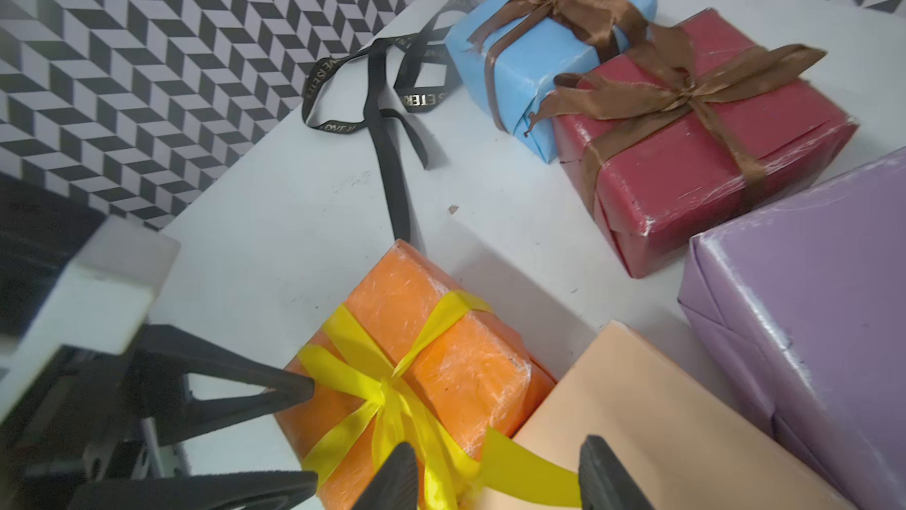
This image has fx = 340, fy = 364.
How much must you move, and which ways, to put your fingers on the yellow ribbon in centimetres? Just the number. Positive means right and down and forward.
+1.6, +7.3, +4.5
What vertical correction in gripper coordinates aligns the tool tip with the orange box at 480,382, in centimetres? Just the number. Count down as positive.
+5.5
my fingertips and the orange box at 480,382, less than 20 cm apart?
yes
